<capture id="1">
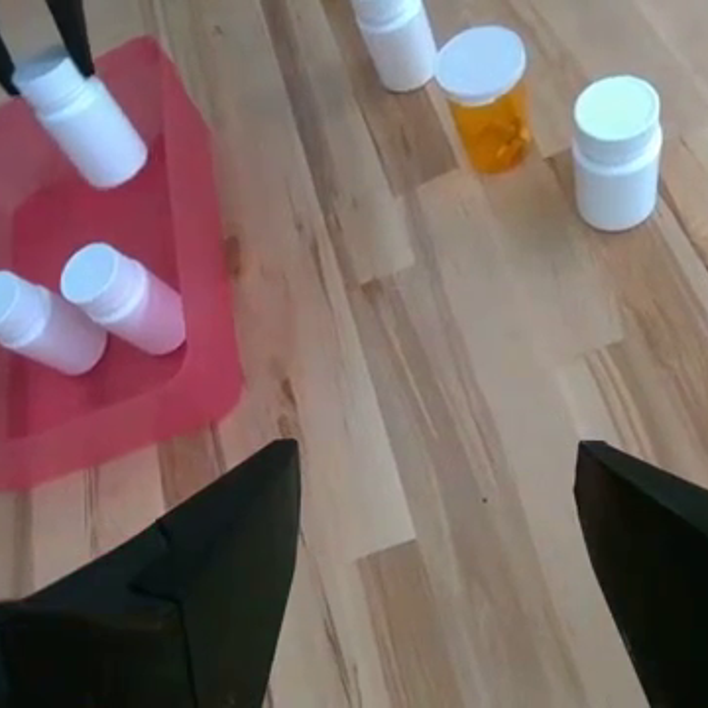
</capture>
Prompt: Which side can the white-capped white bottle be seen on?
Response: Left

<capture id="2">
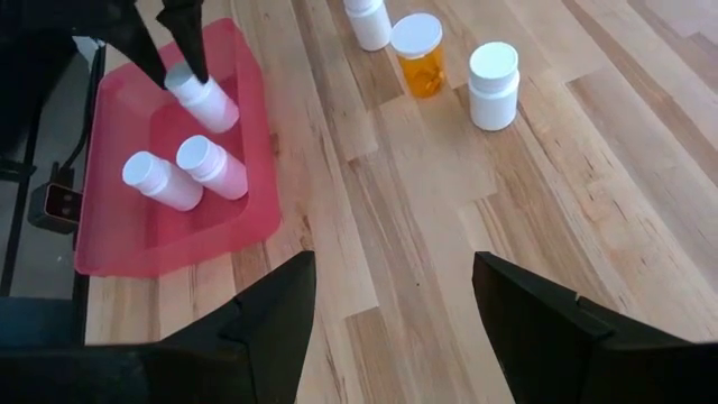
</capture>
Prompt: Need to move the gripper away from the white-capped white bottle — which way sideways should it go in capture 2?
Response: Right

